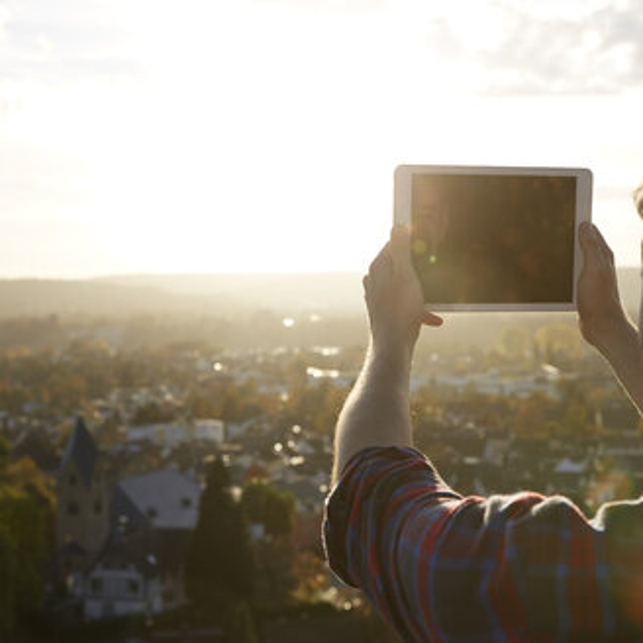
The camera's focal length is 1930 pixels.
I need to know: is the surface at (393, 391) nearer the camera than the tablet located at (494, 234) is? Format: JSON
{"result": true}
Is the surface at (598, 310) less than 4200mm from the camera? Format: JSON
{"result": true}
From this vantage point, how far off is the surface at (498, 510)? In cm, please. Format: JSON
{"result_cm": 175}
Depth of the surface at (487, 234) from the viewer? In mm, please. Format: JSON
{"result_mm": 2219}
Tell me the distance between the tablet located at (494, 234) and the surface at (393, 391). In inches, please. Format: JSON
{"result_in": 14}
